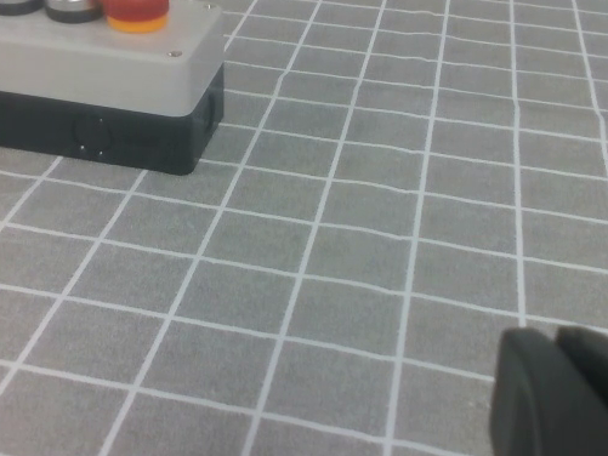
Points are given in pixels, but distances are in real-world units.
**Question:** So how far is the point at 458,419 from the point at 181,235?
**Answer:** 151 millimetres

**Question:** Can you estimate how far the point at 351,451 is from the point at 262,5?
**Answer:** 397 millimetres

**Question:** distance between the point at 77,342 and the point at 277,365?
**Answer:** 81 millimetres

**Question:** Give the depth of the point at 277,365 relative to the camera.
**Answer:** 285 millimetres

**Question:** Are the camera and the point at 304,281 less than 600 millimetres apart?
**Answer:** Yes

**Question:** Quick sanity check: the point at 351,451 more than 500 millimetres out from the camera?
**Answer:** No

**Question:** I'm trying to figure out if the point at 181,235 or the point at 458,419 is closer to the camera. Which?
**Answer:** The point at 458,419

